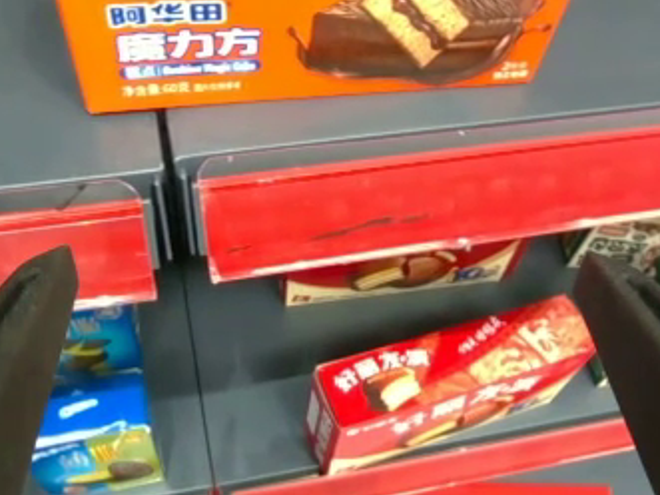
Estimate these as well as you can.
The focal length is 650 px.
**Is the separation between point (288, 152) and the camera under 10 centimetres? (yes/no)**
no

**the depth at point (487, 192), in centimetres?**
27.7 centimetres.

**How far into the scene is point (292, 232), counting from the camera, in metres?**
The depth is 0.261 metres.

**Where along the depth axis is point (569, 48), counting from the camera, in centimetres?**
I'd estimate 30.6 centimetres.

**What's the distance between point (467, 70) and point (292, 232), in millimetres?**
Looks like 98 millimetres.

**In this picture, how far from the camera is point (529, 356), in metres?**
Roughly 0.561 metres.

